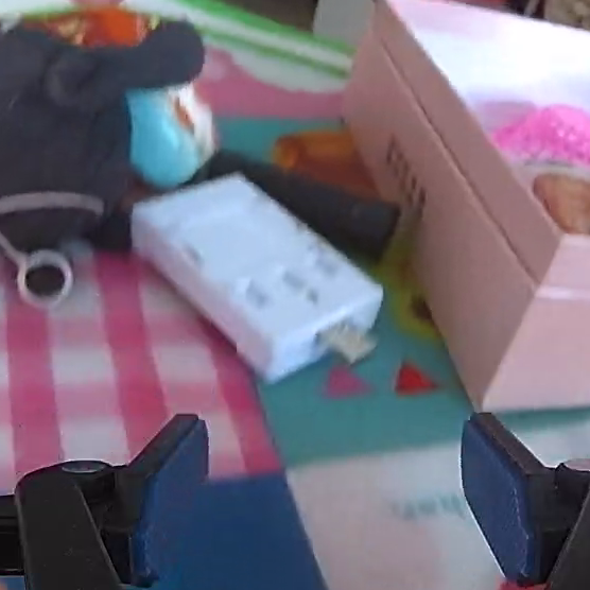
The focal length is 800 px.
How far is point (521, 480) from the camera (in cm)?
10.3
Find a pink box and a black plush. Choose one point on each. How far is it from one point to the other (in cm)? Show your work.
Pink box: at (544, 315), depth ≈ 21.8 cm
Black plush: at (20, 109), depth ≈ 21.2 cm
Difference in the image plane ≈ 15.9 cm
Depth difference = 21.8 - 21.2 = 0.6 cm
Distance = sqrt(difference in the image plane^2 + depth difference^2) = sqrt(15.9^2 + 0.6^2) = 15.9 cm
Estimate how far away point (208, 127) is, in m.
0.293
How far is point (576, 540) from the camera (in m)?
0.081
